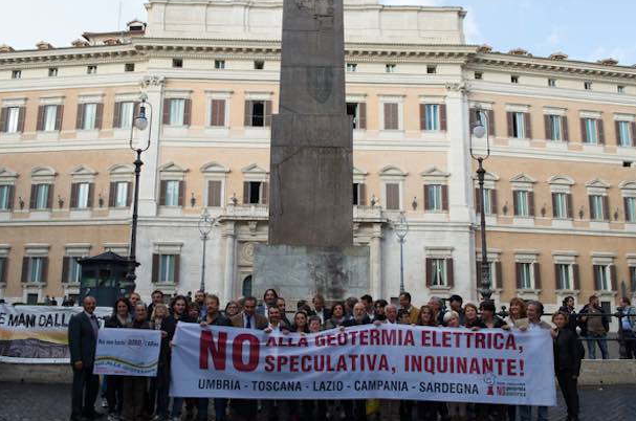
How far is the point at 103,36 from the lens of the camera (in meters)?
40.1

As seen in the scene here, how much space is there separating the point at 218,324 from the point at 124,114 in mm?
27026

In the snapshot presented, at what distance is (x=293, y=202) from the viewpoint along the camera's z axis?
29.6 ft

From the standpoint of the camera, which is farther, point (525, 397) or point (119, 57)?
point (119, 57)

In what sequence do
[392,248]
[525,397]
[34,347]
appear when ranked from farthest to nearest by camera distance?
1. [392,248]
2. [34,347]
3. [525,397]

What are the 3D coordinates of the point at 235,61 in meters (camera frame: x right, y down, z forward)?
(-4.46, -8.04, 31.79)

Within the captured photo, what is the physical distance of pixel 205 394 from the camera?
6.55 metres

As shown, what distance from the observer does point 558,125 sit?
32.6m

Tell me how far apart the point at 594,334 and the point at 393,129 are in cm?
2101

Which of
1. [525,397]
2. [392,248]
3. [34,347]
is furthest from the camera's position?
[392,248]

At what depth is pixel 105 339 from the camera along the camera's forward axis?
270 inches

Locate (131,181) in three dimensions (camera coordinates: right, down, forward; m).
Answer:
(-9.64, -1.49, 30.49)

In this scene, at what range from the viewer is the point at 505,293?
29752 millimetres

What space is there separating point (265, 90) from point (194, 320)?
25.6 meters

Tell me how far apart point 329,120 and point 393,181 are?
21623mm

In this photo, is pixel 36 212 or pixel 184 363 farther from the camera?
pixel 36 212

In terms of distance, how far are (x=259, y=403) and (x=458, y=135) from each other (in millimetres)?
25726

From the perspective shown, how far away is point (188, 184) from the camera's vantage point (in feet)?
99.2

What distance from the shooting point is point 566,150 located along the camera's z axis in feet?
106

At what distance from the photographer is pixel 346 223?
8970 millimetres

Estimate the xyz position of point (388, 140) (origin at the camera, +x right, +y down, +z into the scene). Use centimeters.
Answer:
(370, -367, 3114)

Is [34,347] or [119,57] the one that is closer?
[34,347]

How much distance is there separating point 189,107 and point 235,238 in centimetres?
768
